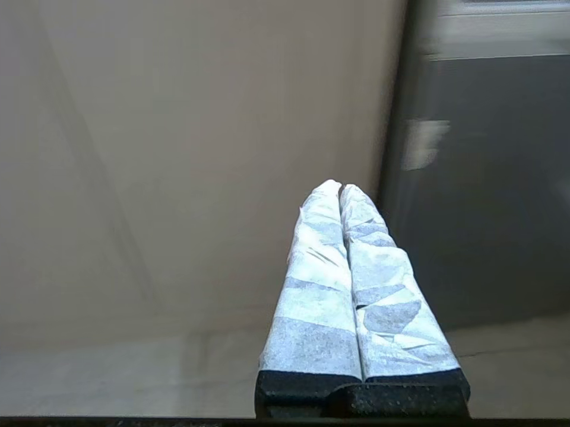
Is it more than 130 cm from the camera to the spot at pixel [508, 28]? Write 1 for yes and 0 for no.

0

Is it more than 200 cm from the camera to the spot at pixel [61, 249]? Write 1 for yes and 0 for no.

0

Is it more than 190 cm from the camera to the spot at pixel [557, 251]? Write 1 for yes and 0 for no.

0

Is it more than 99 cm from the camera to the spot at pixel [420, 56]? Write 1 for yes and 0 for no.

0

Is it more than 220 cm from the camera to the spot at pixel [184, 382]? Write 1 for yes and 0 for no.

0

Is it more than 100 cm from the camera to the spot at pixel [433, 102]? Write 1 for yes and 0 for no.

0

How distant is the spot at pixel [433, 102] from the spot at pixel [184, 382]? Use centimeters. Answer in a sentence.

Between the spot at pixel [184, 382] and the spot at pixel [433, 102], the distance is 88.0 cm.

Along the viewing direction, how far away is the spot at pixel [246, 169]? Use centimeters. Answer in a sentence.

The estimated depth of the spot at pixel [246, 169] from the camera is 75.4 cm.

